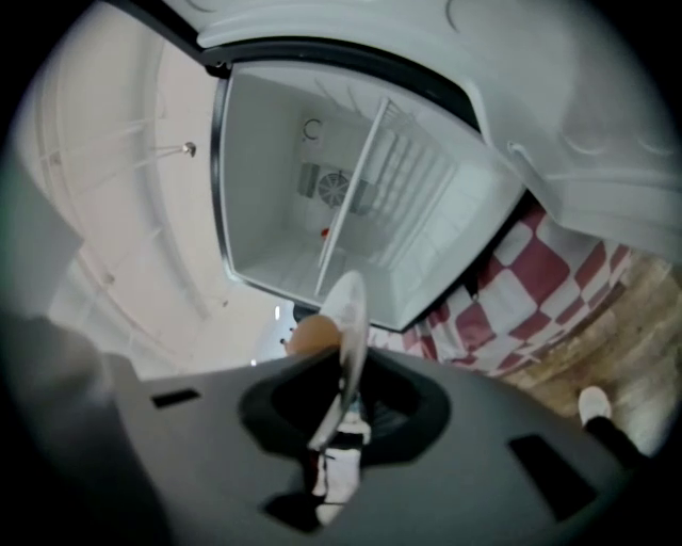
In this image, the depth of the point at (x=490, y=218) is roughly 18.8 cm.
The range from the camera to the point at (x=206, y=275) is 275.7 cm.
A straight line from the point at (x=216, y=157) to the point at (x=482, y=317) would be 47.7 cm long.
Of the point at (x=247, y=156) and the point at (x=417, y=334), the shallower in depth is the point at (x=247, y=156).
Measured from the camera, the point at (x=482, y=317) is 20.9 cm away.
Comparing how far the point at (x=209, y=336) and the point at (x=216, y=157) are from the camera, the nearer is the point at (x=216, y=157).
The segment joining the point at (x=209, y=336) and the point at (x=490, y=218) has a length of 453.6 cm.
